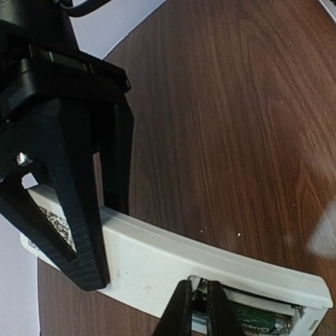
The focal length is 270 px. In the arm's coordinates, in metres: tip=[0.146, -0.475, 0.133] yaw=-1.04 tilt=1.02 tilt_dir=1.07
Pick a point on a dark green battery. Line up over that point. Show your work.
Dark green battery: at (266, 322)
Spot straight below the gripper: (205, 290)
Gap right in the picture ≈ 0.018 m
Gap up in the picture ≈ -0.015 m
Picture right, in the arm's axes = (cos(yaw), sin(yaw)) = (cos(-1.04), sin(-1.04)) = (0.506, -0.862)
Picture up, in the arm's axes = (-sin(yaw), cos(yaw)) = (0.862, 0.506)
Move = gap right × picture right + gap up × picture up = 0.018 × (0.506, -0.862) + (-0.015) × (0.862, 0.506) = (-0.004, -0.023) m
New position = tip + move = (0.146, -0.475) + (-0.004, -0.023) = (0.142, -0.498) m
Length of the move = √((-0.004)² + (-0.023)²) = 0.023 m
Lined up before the move (within 0.02 m)? 0.023 ≥ 0.02, so no
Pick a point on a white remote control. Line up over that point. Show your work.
White remote control: at (174, 261)
Spot straight below the gripper: (205, 290)
Gap right in the picture ≈ -0.007 m
Gap up in the picture ≈ 0.012 m
Picture right, in the arm's axes = (cos(yaw), sin(yaw)) = (cos(-1.04), sin(-1.04)) = (0.506, -0.862)
Picture up, in the arm's axes = (-sin(yaw), cos(yaw)) = (0.862, 0.506)
Move = gap right × picture right + gap up × picture up = -0.007 × (0.506, -0.862) + 0.012 × (0.862, 0.506) = (0.007, 0.012) m
New position = tip + move = (0.146, -0.475) + (0.007, 0.012) = (0.153, -0.463) m
Length of the move = √(0.007² + 0.012²) = 0.014 m
Lined up before the move (within 0.02 m)? 0.014 < 0.02, so yes
